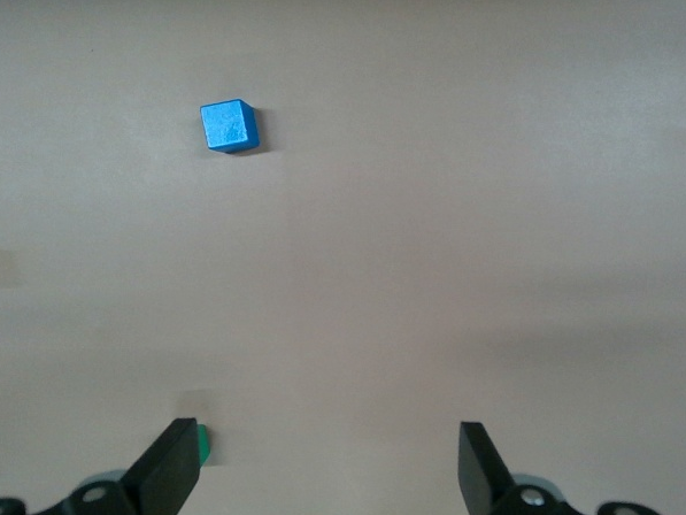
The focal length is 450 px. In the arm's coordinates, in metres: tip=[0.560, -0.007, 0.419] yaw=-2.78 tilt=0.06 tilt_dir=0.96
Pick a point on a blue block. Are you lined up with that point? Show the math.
Blue block: at (230, 128)
Where the gripper would land: (366, 268)
Error right in the image ≈ -0.152 m
Error up in the image ≈ 0.171 m
Image right, in the arm's axes = (cos(yaw), sin(yaw)) = (cos(-2.78), sin(-2.78)) = (-0.935, -0.354)
Image up, in the arm's axes = (-sin(yaw), cos(yaw)) = (0.354, -0.935)
Move = error right · image right + error up · image up = -0.152 · (-0.935, -0.354) + 0.171 · (0.354, -0.935) = (0.203, -0.106) m
New position = tip + move = (0.560, -0.007) + (0.203, -0.106) = (0.763, -0.113) m
Distance to move = √(0.203² + (-0.106)²) = 0.229 m
Lined up (within 0.02 m)? 0.229 ≥ 0.02, so no
